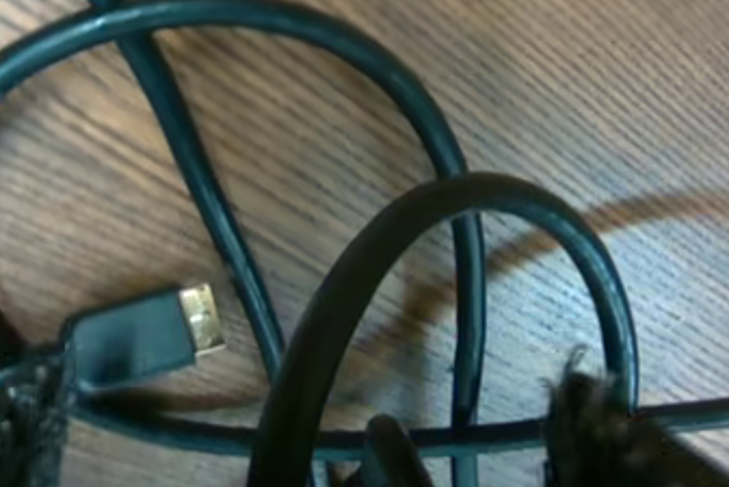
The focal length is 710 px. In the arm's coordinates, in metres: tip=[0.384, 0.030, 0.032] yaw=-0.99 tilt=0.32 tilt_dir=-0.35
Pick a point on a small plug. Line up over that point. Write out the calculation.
Small plug: pixel (148, 343)
Going straight down, the gripper lands at: (256, 275)
Error right in the image ≈ -0.021 m
Error up in the image ≈ -0.009 m
Image right, in the arm's axes = (cos(yaw), sin(yaw)) = (cos(-0.99), sin(-0.99)) = (0.549, -0.836)
Image up, in the arm's axes = (-sin(yaw), cos(yaw)) = (0.836, 0.549)
Move = error right · image right + error up · image up = -0.021 · (0.549, -0.836) + (-0.009) · (0.836, 0.549) = (-0.019, 0.013) m
Goal = tip + move = (0.384, 0.030) + (-0.019, 0.013) = (0.365, 0.043) m
Distance to move = √((-0.019)² + 0.013²) = 0.023 m
Already lined up (within 0.02 m)? 0.023 ≥ 0.02, so no
